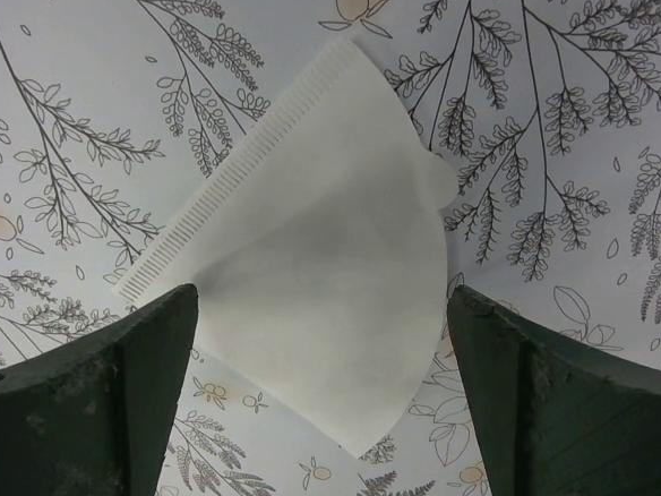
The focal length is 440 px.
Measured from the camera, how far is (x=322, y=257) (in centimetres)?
14.9

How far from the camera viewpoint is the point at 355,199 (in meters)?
0.140

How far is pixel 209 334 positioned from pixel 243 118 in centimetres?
8.1

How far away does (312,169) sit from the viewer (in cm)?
13.6

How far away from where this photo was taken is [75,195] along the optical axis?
14.0 centimetres

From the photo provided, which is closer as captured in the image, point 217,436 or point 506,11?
point 506,11

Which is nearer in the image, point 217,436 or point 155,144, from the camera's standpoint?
point 155,144

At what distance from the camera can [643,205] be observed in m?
0.140

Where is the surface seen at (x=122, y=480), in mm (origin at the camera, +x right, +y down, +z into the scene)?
(-45, 50, 96)

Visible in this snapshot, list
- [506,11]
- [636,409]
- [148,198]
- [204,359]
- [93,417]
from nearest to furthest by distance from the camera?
[636,409] < [93,417] < [506,11] < [148,198] < [204,359]

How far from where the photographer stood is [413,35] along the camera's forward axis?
0.119 meters

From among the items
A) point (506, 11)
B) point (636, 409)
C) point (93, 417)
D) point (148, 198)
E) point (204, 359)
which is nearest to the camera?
point (636, 409)

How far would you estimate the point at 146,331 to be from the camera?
0.108 meters

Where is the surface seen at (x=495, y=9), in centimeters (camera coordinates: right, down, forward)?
(4.3, -6.3, 11.6)

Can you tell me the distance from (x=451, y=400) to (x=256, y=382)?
0.078m

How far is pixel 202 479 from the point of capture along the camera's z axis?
0.660 feet

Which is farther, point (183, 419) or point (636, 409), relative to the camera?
point (183, 419)

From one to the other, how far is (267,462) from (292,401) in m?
0.039

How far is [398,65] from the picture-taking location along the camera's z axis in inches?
4.81

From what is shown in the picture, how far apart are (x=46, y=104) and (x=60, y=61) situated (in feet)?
0.045

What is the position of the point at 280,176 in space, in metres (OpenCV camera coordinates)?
(-0.016, -0.022, 0.137)

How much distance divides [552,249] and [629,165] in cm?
3.3
